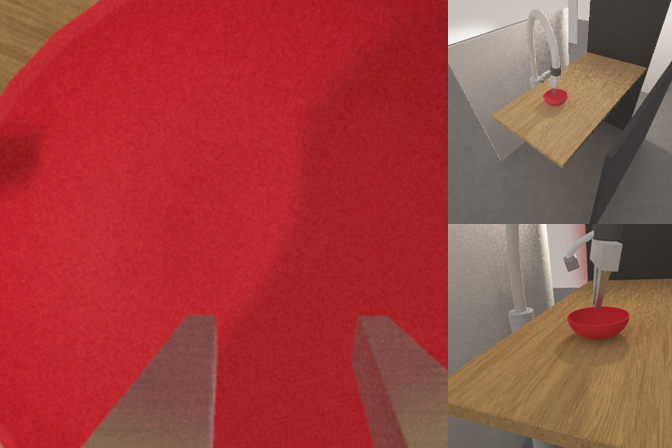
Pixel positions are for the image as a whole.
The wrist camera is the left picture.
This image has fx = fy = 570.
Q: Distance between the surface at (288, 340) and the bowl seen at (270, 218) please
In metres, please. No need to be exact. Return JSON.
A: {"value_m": 0.04}
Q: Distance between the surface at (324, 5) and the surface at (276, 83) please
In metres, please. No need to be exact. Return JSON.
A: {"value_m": 0.03}
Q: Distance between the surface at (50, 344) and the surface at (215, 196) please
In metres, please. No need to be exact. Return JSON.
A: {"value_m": 0.07}
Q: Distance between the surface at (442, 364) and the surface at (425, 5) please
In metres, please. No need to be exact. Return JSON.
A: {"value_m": 0.11}
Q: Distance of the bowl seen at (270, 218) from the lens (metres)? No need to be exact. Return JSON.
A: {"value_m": 0.18}
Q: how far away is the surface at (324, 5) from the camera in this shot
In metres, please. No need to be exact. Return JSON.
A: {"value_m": 0.14}
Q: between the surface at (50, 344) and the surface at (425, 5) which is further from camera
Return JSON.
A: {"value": "surface at (50, 344)"}
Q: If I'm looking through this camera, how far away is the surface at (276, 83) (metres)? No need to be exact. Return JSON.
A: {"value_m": 0.16}
